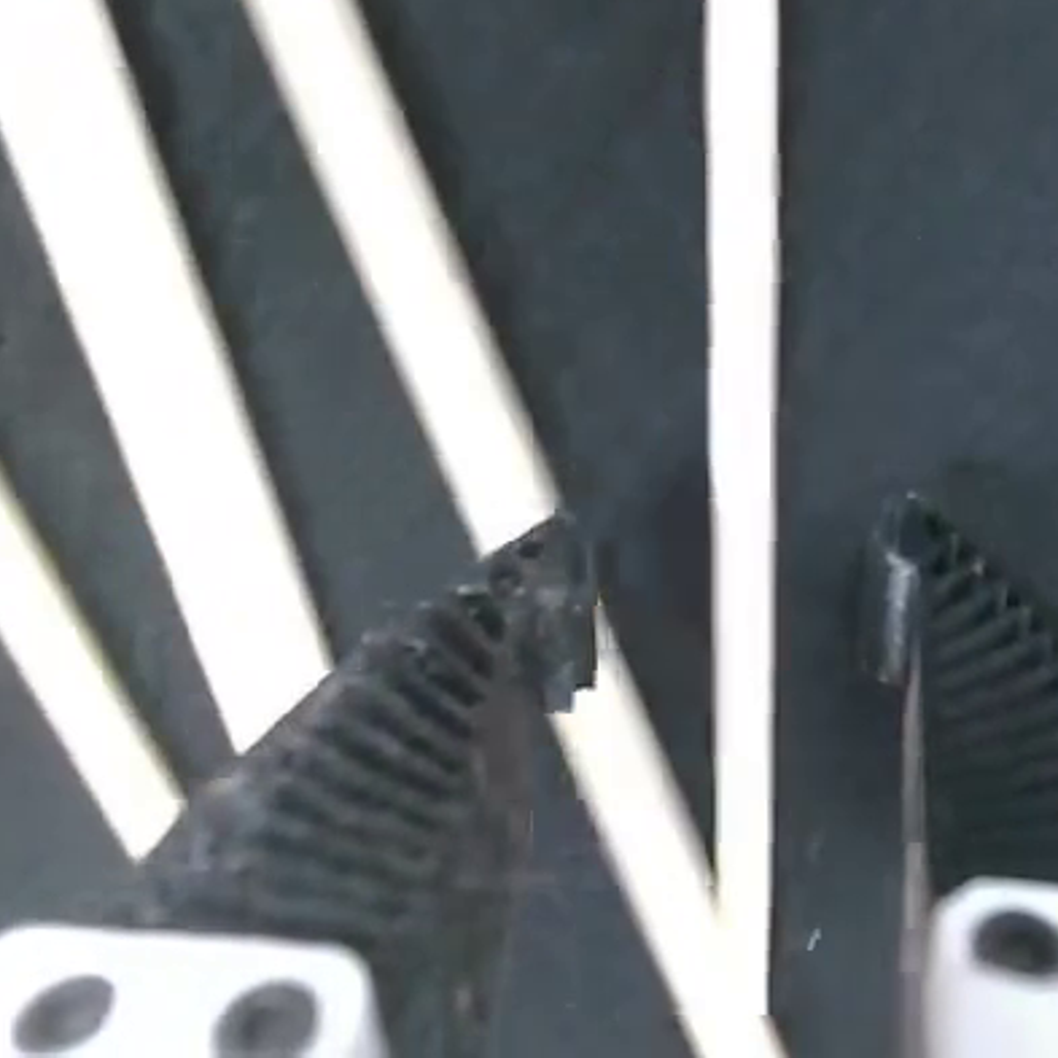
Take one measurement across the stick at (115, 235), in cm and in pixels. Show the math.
True size ~ 1.3 cm
Endpoints: (49, 259), (173, 215)
Apparent size = sqrt((173 - 49)**2 + (259 - 215)**2) = 132 px
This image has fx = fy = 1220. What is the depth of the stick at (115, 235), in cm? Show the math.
Distance = focal length * true size / apparent size = 1220 * 1.3 / 132 = 12.0 cm
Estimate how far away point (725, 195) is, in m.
0.13
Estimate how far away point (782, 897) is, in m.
0.16
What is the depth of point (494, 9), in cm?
12.3
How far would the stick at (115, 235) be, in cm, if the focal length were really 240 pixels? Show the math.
Distance = focal length * true size / apparent size = 240 * 1.3 / 132 = 2.4 cm
